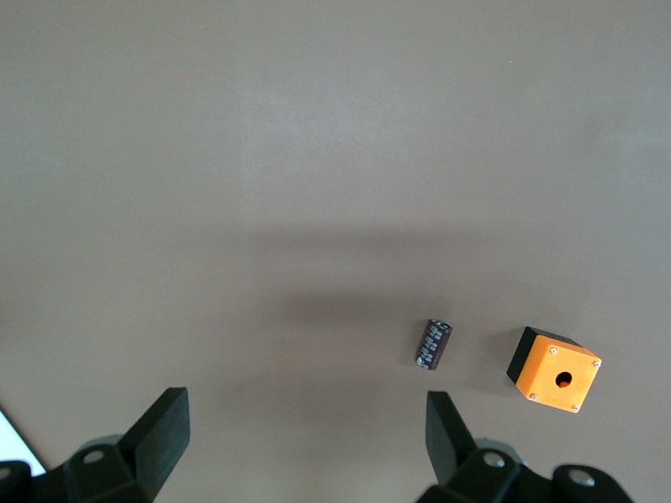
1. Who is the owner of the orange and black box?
The photo does not show who owns it.
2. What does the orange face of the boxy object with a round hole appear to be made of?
The orange face appears to be made of plastic.
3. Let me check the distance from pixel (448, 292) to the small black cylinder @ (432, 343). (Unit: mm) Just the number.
69
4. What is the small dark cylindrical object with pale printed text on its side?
It appears to be a capacitor.
